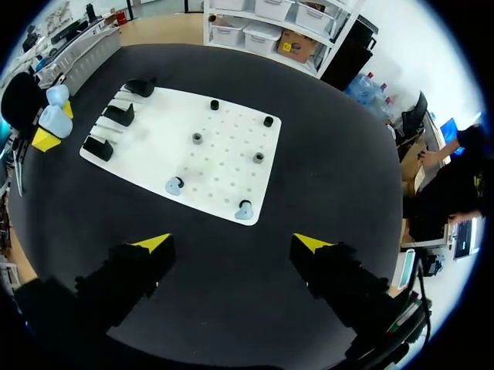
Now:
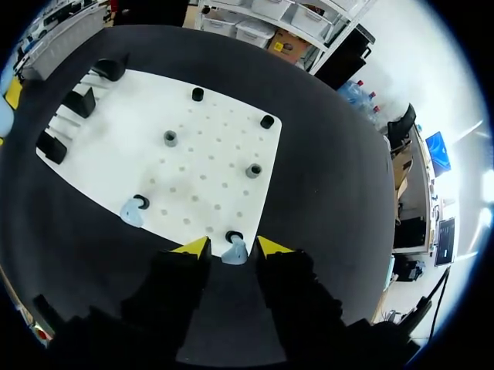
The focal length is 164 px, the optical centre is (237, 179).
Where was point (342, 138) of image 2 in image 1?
[338, 129]
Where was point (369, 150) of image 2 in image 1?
[368, 139]
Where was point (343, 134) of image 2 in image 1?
[340, 126]
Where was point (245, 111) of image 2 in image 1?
[250, 114]
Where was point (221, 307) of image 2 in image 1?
[236, 266]
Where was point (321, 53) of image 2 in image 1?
[328, 49]
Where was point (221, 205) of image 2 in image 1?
[235, 183]
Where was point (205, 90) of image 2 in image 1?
[220, 101]
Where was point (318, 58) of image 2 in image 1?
[326, 54]
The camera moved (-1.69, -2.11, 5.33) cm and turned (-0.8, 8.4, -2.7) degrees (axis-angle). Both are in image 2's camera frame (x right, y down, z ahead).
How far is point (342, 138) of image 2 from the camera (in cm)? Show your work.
In image 1: (338, 129)
Lens distortion: too large to triangulate
Depth by eye ≈ 21.8 cm
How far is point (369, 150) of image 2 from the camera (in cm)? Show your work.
In image 1: (368, 139)
Lens distortion: too large to triangulate
Depth by eye ≈ 24.1 cm
